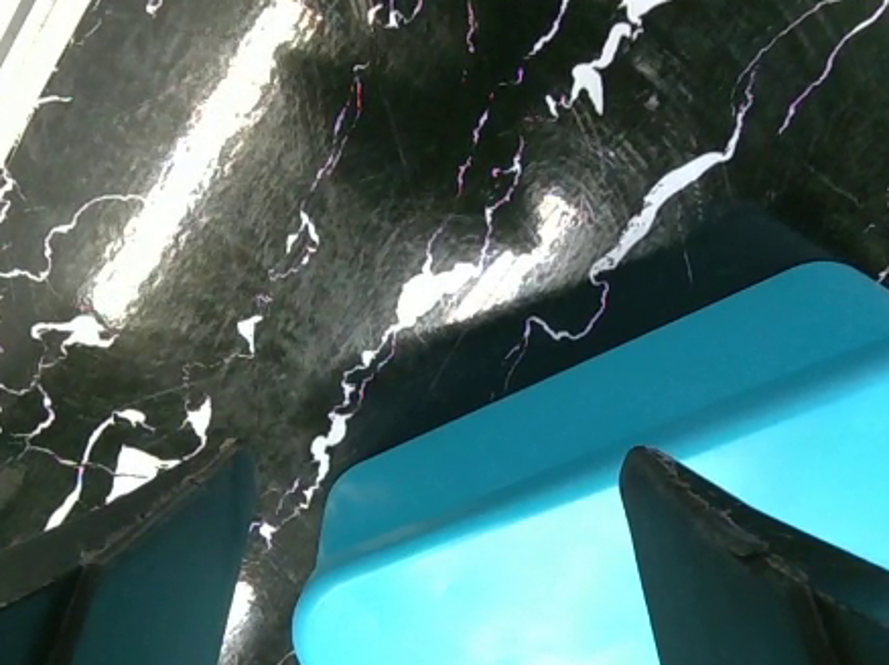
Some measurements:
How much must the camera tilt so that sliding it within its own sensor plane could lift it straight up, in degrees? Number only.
67
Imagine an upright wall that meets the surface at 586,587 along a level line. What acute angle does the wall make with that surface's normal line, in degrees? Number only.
8
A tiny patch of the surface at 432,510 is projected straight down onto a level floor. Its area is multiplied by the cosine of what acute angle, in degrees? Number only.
89
